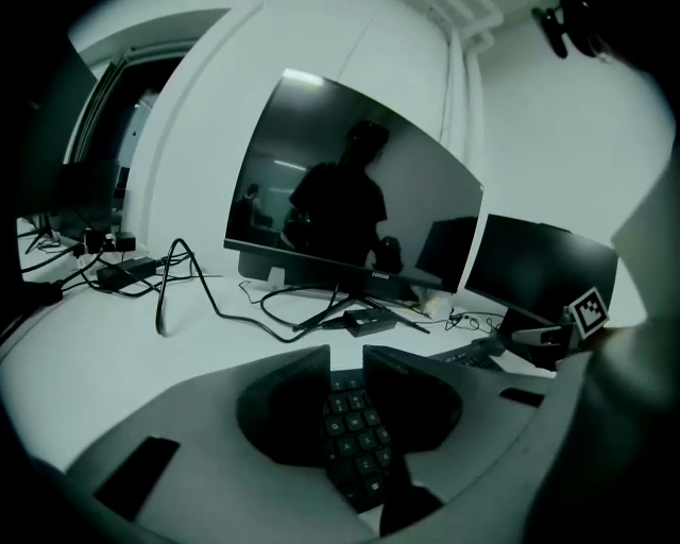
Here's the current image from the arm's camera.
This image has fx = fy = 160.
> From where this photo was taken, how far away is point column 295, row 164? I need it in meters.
0.234 m
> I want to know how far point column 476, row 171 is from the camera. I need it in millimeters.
585 mm
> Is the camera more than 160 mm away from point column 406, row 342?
Yes
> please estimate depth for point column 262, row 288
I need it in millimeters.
358 mm
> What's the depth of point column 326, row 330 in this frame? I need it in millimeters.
278 mm
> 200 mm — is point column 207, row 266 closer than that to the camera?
No
